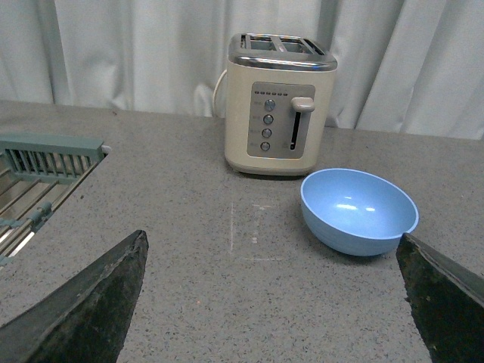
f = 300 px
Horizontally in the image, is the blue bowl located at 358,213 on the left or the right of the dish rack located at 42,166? right
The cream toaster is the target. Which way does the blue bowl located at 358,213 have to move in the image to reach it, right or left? left
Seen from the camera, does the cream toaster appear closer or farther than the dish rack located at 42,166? closer
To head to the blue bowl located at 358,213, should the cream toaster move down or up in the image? down
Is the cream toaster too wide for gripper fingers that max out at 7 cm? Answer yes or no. Yes.
